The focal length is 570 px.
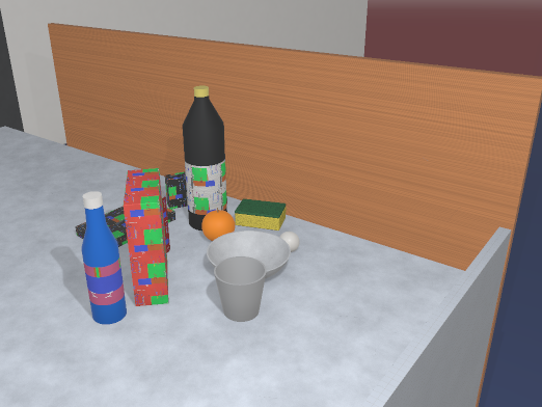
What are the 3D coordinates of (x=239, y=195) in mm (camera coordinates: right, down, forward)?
(-98, -24, 1744)

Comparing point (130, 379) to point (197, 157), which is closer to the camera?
point (130, 379)

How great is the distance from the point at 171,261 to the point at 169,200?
235mm

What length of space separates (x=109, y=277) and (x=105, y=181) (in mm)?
632

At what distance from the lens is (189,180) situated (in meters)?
1.22

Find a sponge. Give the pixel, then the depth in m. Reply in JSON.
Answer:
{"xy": [260, 214], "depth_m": 1.251}

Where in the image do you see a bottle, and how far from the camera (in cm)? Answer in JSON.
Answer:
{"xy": [204, 159], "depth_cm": 118.1}

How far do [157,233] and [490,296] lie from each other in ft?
1.96

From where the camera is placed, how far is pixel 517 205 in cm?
127.8

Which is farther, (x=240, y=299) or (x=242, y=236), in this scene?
(x=242, y=236)

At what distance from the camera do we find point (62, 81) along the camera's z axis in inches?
80.89

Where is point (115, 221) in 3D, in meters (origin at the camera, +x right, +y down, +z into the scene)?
(-0.345, 0.041, 1.243)

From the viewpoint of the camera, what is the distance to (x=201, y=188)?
1210 millimetres

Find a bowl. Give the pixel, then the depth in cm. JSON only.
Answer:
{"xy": [250, 247], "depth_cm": 116.2}

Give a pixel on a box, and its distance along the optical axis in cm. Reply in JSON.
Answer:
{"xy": [146, 237], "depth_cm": 94.9}

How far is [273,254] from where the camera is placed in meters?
1.14

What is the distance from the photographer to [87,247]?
899mm

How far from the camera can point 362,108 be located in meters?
1.40

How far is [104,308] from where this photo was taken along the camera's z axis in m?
0.94

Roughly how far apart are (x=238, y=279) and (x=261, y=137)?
26.78 inches

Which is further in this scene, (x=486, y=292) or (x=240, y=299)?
(x=486, y=292)
